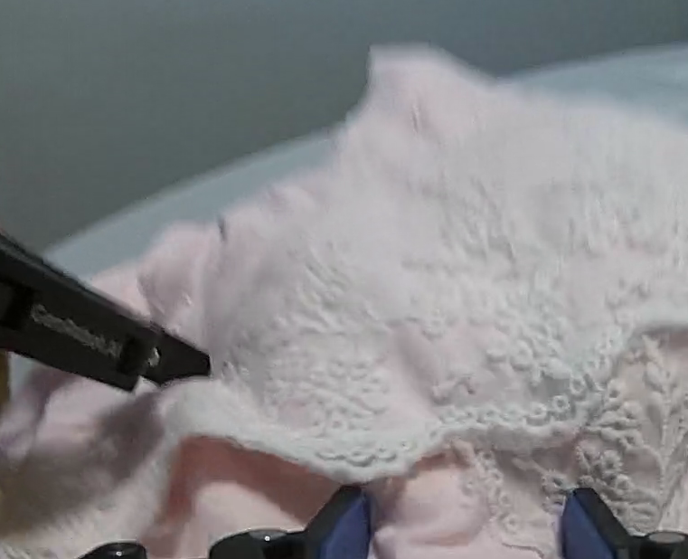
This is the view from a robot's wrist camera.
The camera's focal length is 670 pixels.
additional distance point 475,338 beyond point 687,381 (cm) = 2.4
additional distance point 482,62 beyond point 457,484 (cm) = 147.9
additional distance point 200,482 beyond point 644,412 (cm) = 2.5
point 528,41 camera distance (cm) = 164.8
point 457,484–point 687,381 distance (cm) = 6.0
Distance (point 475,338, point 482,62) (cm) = 159.4
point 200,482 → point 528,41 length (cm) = 170.2
